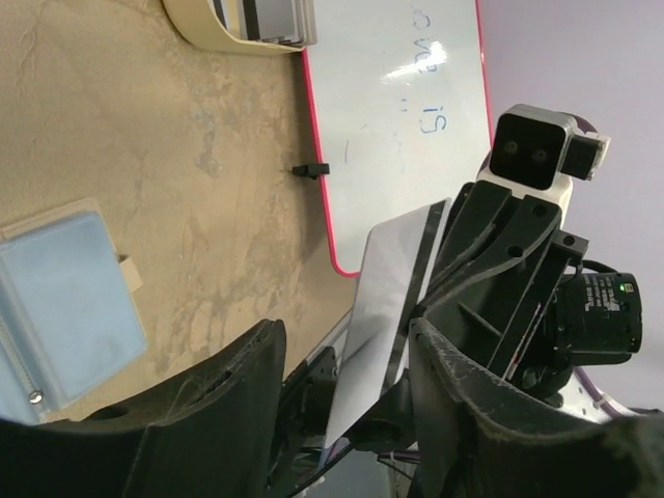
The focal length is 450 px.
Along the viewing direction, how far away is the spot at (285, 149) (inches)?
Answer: 20.8 in.
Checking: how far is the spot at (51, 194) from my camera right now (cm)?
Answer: 26.3 cm.
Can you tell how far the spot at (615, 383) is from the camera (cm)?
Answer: 67.5 cm.
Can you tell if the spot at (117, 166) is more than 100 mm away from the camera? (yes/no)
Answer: Yes.
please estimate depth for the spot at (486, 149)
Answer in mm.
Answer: 652 mm.
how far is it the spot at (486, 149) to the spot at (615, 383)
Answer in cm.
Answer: 42.9 cm.
